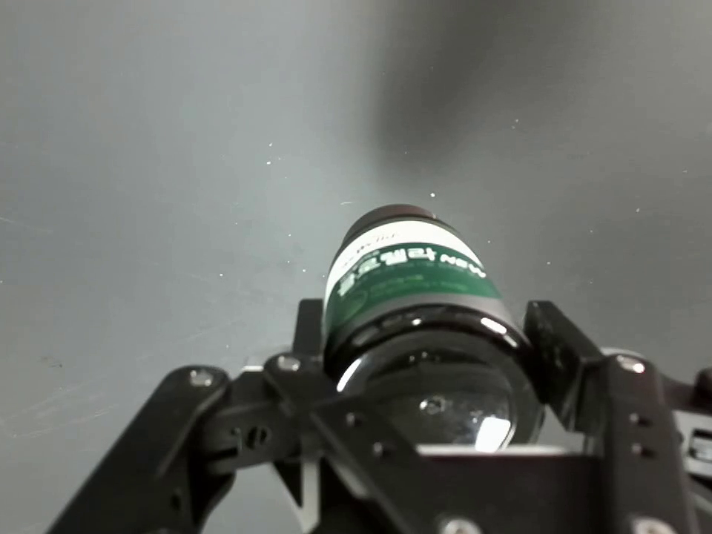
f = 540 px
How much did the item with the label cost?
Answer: I can't tell its price from a photo.
closer to camera: the point at (337, 47) or the point at (264, 423)?
Answer: The point at (264, 423).
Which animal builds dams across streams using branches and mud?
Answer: Beavers build dams out of branches and mud.
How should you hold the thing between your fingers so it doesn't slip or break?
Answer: Firmly but gently, around its sides.
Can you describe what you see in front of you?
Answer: A dark, shiny bottle with a green and white label is held between the black fingers of my gripper. Below it is a plain grey surface with small white specks and a few faint scratches. A soft shadow falls across the top of the view.
For this image, is the camera closer to the point at (55, 91) or not, when compared with the point at (6, 395)? Reply YES or NO.
Answer: YES.
